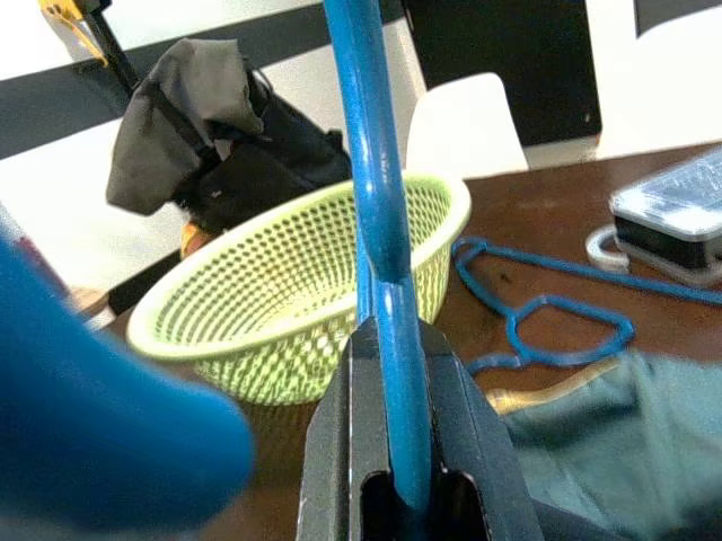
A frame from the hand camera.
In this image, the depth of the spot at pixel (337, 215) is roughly 18.9 in.
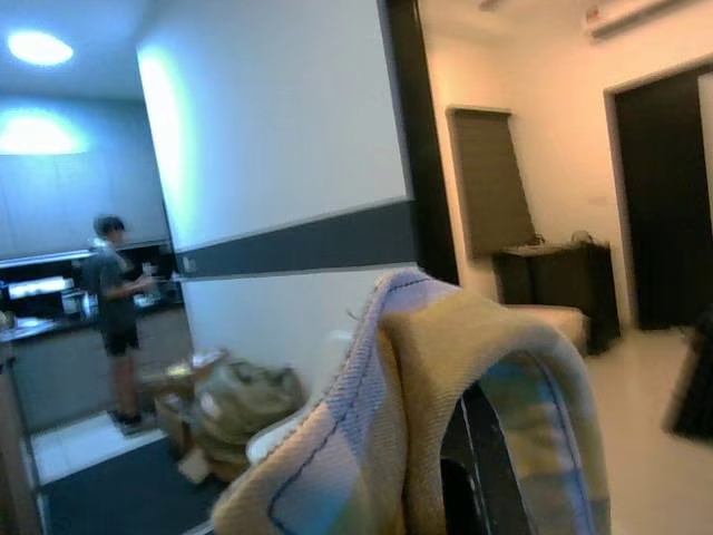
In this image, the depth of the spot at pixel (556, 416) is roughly 3.8 in.
